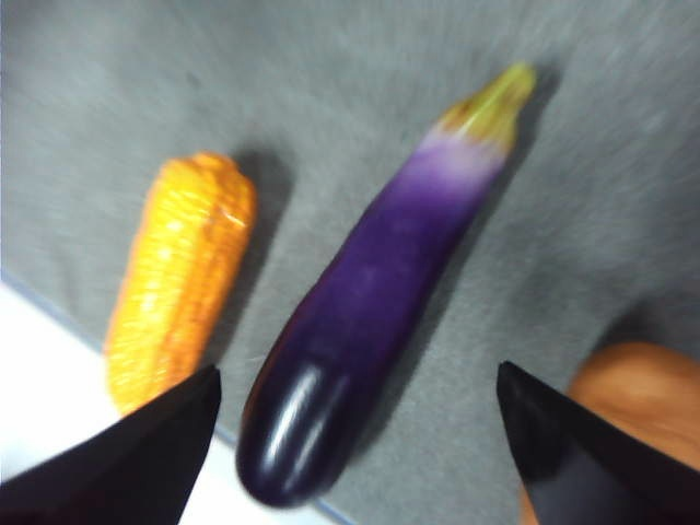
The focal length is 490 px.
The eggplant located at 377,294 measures 4.1 cm across.
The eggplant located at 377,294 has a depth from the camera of 18.5 cm.
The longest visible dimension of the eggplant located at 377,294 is 17.4 cm.
